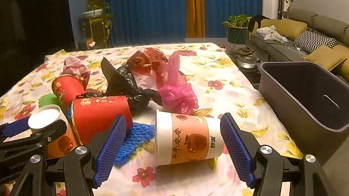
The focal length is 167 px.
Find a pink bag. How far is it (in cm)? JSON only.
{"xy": [175, 90], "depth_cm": 28.3}
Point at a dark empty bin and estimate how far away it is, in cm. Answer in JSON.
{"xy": [313, 98], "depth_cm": 34.2}
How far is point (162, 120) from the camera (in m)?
0.18
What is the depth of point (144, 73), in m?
0.36
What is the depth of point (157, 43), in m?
3.42
